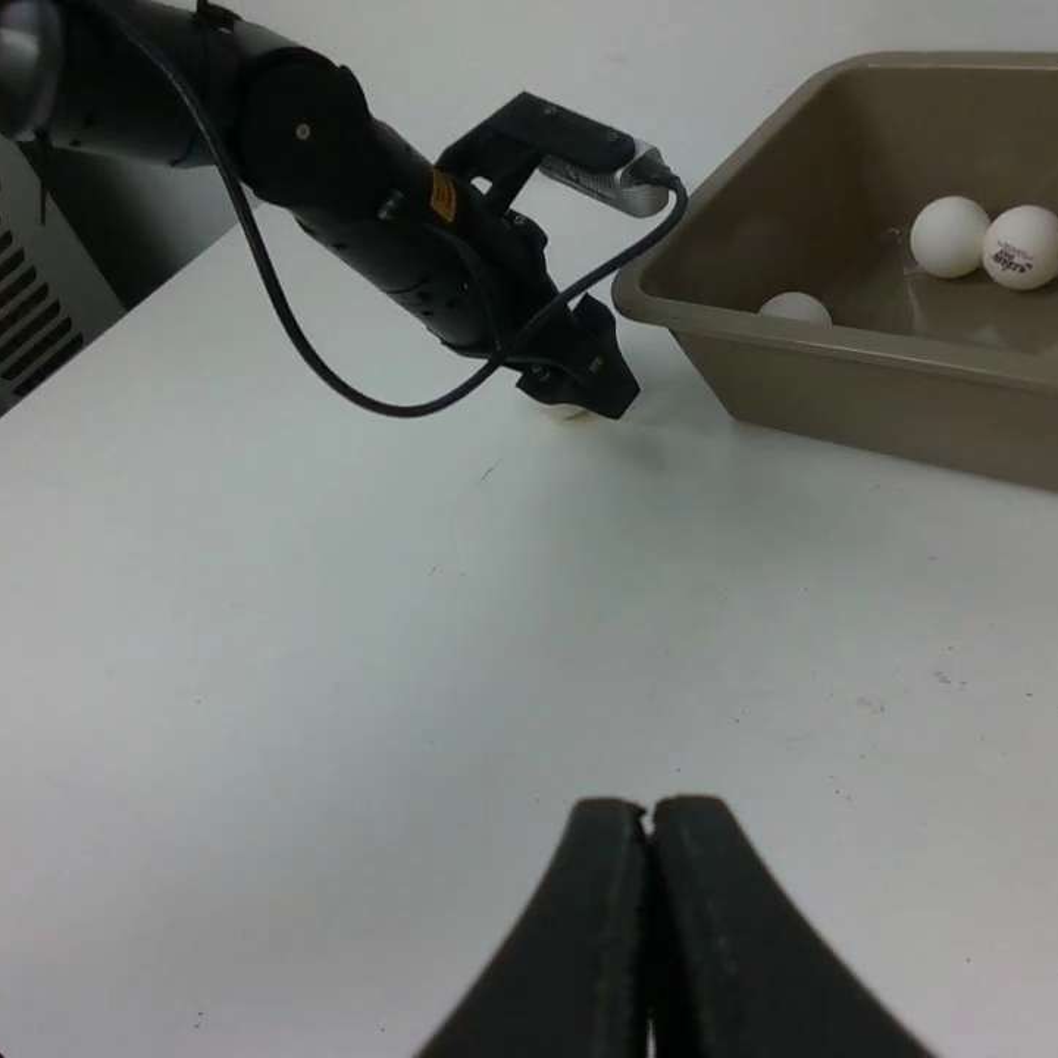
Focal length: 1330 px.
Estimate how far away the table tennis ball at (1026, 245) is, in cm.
63.3
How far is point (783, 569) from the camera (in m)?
0.59
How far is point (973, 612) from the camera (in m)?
0.54
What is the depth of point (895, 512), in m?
0.59
